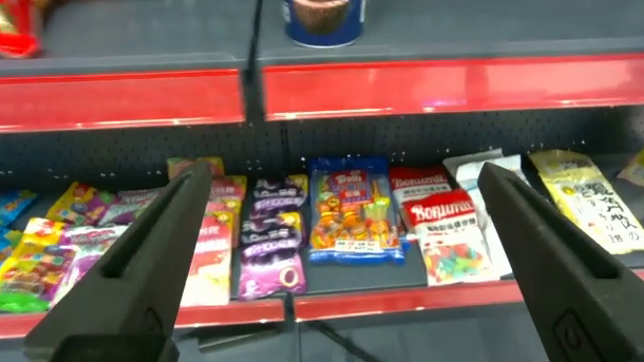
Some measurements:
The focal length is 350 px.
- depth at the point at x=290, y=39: 11.2in.
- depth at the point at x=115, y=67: 10.1in.
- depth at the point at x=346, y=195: 25.5in.
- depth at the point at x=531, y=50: 10.6in.
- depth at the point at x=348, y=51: 10.6in.
